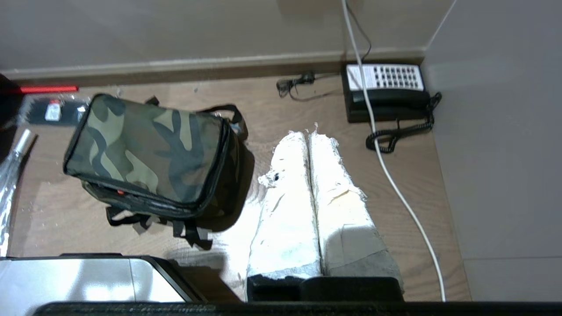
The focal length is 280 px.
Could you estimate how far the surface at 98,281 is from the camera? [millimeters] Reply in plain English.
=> The surface at 98,281 sits about 415 millimetres away.
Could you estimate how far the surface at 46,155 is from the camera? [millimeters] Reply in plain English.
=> The surface at 46,155 sits about 783 millimetres away.
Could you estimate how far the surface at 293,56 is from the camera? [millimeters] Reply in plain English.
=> The surface at 293,56 sits about 766 millimetres away.
